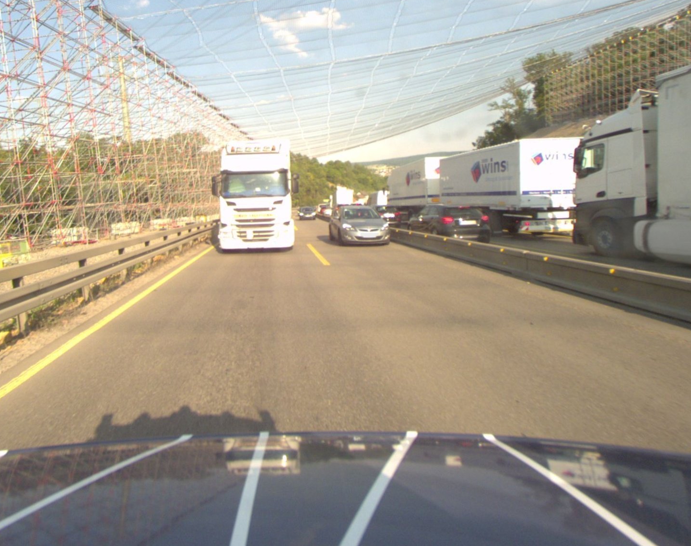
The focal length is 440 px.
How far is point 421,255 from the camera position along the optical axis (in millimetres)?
13874

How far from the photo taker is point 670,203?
1027 centimetres

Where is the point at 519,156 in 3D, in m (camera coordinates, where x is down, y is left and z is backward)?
(-4.14, -5.92, -16.30)

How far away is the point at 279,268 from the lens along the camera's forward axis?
11.6 metres

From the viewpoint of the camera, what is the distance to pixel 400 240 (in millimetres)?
17100

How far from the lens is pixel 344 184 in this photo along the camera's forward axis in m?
73.3

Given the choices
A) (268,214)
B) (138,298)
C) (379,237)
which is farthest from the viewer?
(379,237)

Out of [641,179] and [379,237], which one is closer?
[641,179]

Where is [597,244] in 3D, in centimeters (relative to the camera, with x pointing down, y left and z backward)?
(-82, -619, -1247)

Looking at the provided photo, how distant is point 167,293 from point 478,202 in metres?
14.9

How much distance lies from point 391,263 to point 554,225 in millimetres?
7878

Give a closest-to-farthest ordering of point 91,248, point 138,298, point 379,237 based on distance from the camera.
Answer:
1. point 138,298
2. point 379,237
3. point 91,248

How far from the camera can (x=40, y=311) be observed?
5032 millimetres

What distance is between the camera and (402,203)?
30289 millimetres

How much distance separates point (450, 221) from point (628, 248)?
15.4 ft

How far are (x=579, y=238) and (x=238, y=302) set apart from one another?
979 centimetres

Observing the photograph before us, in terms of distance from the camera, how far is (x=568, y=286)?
8124 mm

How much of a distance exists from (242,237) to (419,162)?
617 inches

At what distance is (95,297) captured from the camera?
26.1ft

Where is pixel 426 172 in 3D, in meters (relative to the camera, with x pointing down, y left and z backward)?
(-5.69, -4.31, -25.22)

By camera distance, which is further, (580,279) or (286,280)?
(286,280)

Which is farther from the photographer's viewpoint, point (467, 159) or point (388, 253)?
point (467, 159)

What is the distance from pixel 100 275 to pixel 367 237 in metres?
10.8
